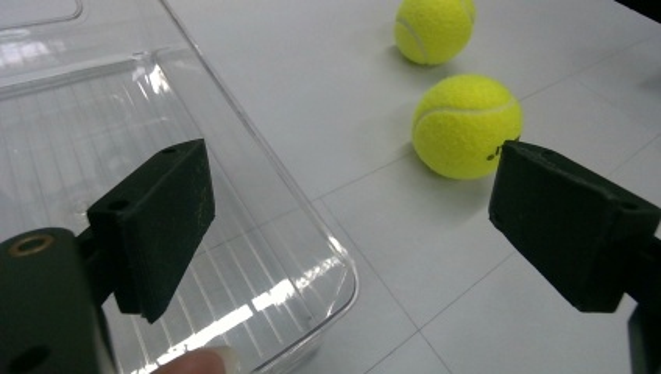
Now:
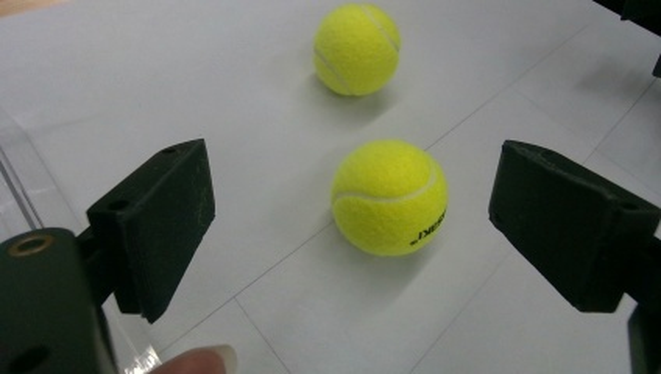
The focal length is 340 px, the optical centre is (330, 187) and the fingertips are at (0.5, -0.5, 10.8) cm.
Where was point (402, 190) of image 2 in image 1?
[486, 104]
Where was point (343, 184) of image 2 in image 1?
[429, 104]
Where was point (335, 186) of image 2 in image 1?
[420, 108]
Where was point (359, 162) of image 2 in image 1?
[445, 85]
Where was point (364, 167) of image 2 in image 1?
[450, 87]
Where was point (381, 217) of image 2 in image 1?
[465, 126]
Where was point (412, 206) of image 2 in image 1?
[494, 118]
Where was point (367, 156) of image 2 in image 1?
[452, 81]
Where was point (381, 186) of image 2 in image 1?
[467, 99]
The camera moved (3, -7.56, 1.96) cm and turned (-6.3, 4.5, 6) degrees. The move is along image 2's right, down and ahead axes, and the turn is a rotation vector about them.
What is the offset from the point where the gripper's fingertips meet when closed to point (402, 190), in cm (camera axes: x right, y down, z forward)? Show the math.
In image 1: (486, 104)
Lens distortion: small
Without the rotation = (486, 104) rotated by (6.3, -4.5, -6) degrees = (448, 52)
Disparity in y = 52 - 190 = -138 px
Pixels from centre = 52 - 187 = -135 px
Depth = (focal length × move down - pixels from centre × move ahead) / disparity = (340 × (-7.56) - (-135) × 1.96) / (-138) = (-2570.4 - (-264.6)) / (-138) = -2305.8 / (-138) = 16.7 cm
Right of the camera = (x - centre x) × depth / focal length = (402 - 330) × 16.7 / 340 = 3.5 cm
Down from the camera = (y - centre y) × depth / focal length = (190 - 187) × 16.7 / 340 = 0.1 cm
Offset = (right, down, depth) - fingertips = (3.5, 0.1, 16.7) - (0.5, -0.5, 10.8) = (3.0, 0.6, 5.9) cm
Would the fingertips close on that exact spot? no
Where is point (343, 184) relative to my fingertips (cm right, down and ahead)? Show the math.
In image 1: (429, 104)
Lens distortion: small
Without the rotation = (429, 104) rotated by (6.3, -4.5, -6) degrees = (392, 56)
Disparity in y = 56 - 184 = -128 px
Pixels from centre = 56 - 187 = -131 px
Depth = (focal length × move down - pixels from centre × move ahead) / disparity = (340 × (-7.56) - (-131) × 1.96) / (-128) = (-2570.4 - (-256.76)) / (-128) = -2313.64 / (-128) = 18.1 cm
Right of the camera = (x - centre x) × depth / focal length = (343 - 330) × 18.1 / 340 = 0.7 cm
Down from the camera = (y - centre y) × depth / focal length = (184 - 187) × 18.1 / 340 = -0.2 cm
Offset = (right, down, depth) - fingertips = (0.7, -0.2, 18.1) - (0.5, -0.5, 10.8) = (0.2, 0.3, 7.3) cm
Would the fingertips close on that exact spot? no
